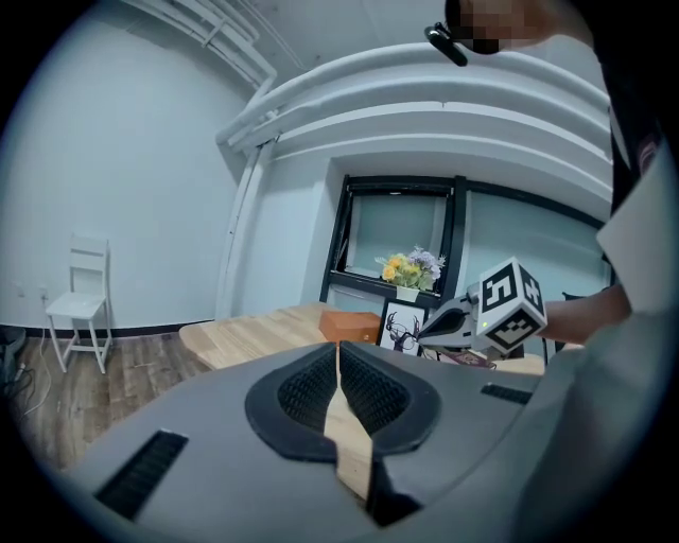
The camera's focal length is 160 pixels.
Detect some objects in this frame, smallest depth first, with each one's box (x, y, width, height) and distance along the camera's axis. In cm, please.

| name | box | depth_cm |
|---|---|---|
| orange box | [319, 311, 62, 33] | 50.7 |
| white flower pot | [397, 286, 23, 16] | 52.4 |
| flower bouquet | [376, 246, 69, 46] | 53.1 |

